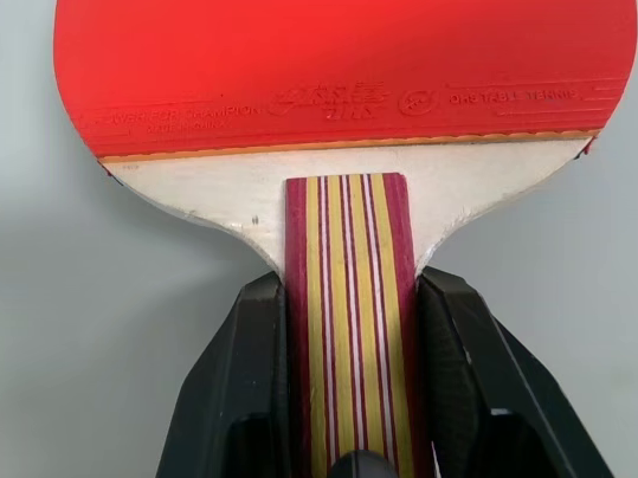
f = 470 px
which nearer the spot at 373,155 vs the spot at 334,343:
the spot at 334,343
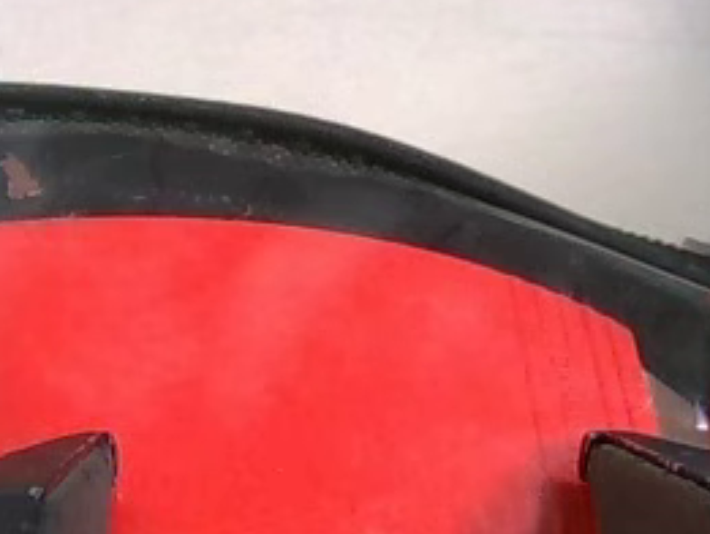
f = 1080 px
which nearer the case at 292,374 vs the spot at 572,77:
the case at 292,374
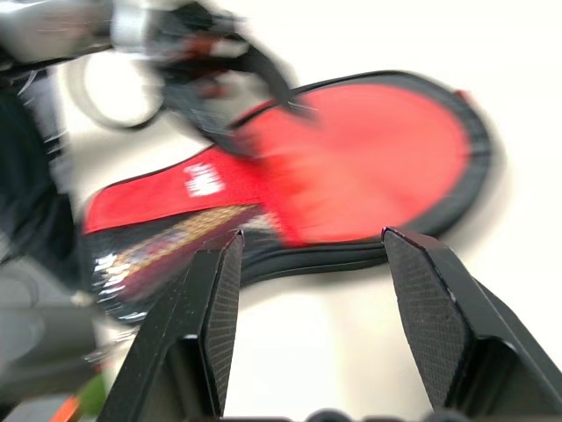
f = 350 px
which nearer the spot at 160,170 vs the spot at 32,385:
the spot at 160,170
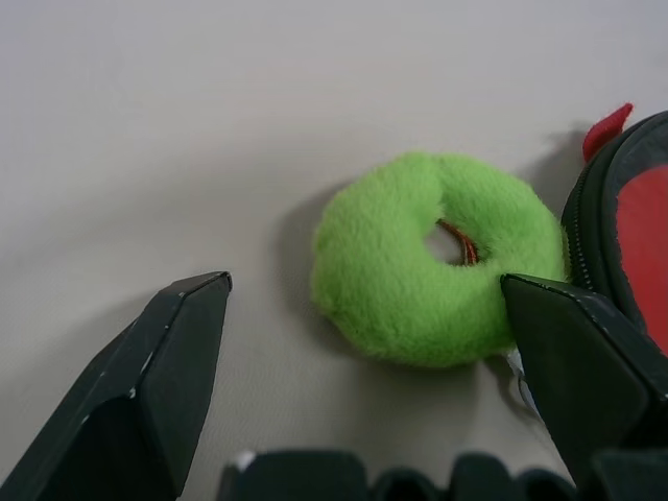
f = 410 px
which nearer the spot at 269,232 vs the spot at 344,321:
the spot at 344,321
